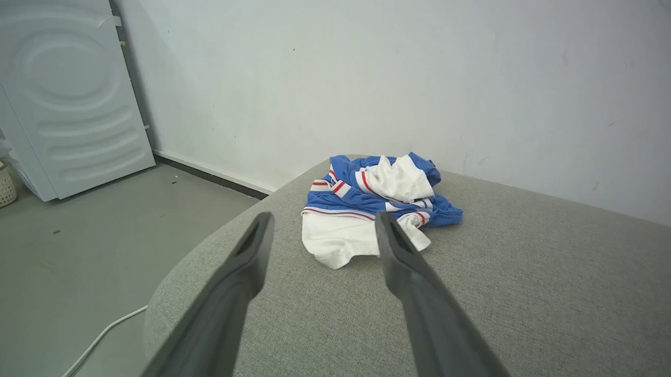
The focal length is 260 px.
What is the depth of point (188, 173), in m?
1.328
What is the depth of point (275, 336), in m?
0.232
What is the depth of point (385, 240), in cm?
9.0
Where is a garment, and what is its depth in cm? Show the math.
Pixel: (374, 184)
Opposite edges: (302, 219), (432, 191)
Apparent span = sqrt((432 - 302)^2 + (219 - 191)^2) = 133 px
True span: about 17.3 cm
Depth = focal length * true span / apparent span = 260 * 17.3 / 133 = 33.8 cm
